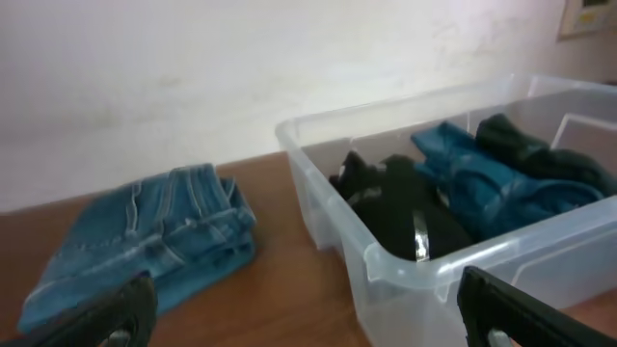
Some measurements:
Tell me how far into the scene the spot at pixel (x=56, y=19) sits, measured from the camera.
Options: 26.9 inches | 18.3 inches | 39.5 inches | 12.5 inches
18.3 inches
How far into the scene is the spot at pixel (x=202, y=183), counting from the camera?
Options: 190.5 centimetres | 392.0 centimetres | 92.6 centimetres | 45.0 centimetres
45.0 centimetres
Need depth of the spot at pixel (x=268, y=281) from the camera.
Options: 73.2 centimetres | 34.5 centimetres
34.5 centimetres
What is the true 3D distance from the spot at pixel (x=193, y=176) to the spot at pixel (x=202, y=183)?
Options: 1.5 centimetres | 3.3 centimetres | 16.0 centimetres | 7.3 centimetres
3.3 centimetres
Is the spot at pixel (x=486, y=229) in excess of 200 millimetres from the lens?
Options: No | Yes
Yes
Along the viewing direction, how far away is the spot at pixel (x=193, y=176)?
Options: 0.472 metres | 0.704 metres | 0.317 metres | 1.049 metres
0.472 metres
